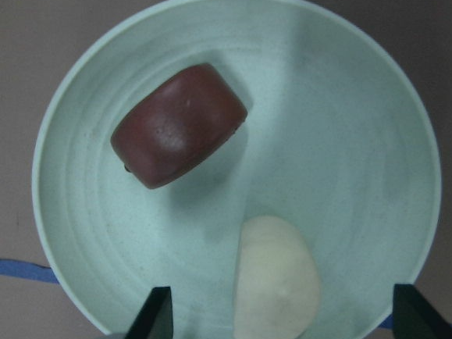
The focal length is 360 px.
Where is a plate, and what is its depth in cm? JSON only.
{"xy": [374, 117], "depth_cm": 18.7}
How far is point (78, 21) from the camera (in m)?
0.182
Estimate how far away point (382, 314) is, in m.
0.193
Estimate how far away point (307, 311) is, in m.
0.176
